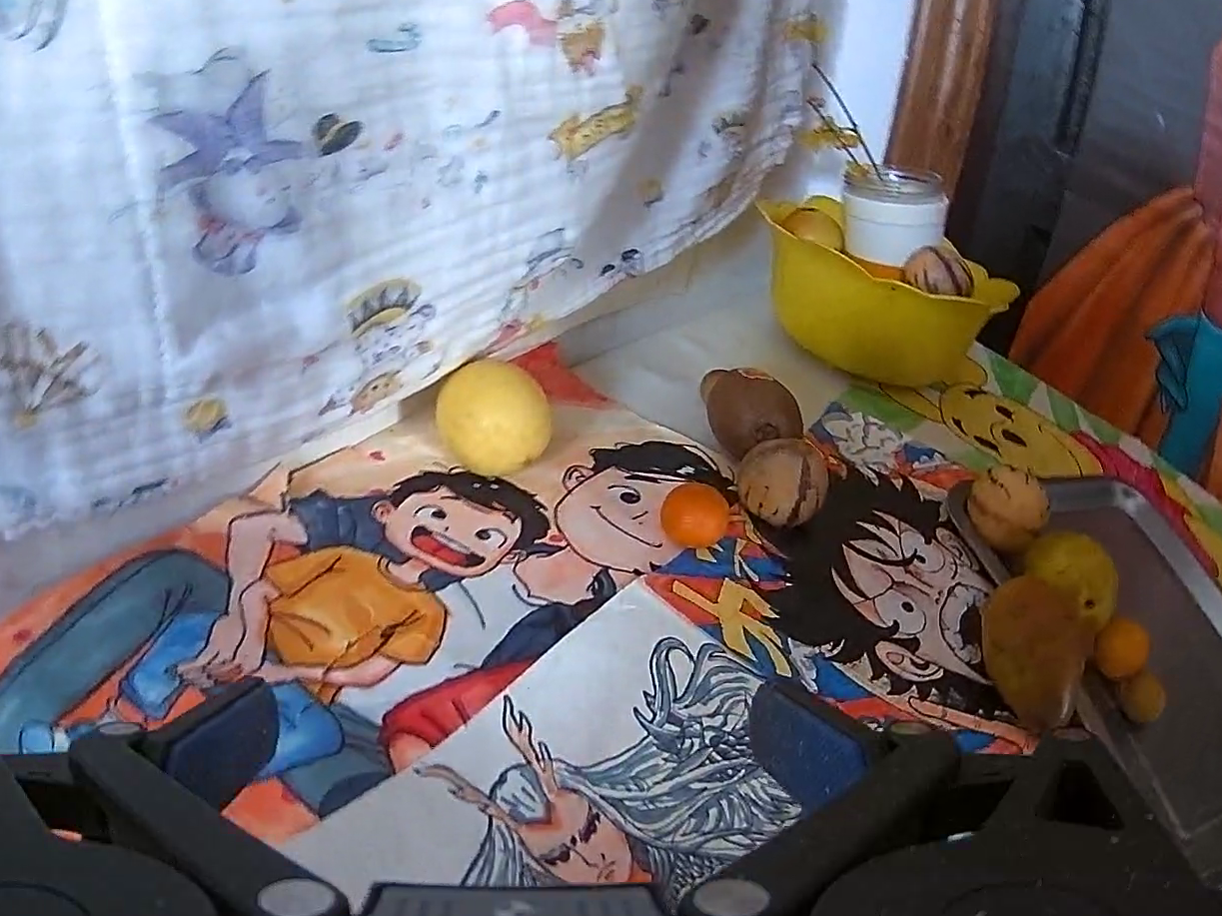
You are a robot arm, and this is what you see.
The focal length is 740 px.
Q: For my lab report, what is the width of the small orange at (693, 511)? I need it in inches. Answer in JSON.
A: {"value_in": 1.3}
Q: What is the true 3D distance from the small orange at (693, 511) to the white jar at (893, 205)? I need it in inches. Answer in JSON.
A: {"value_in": 11.9}
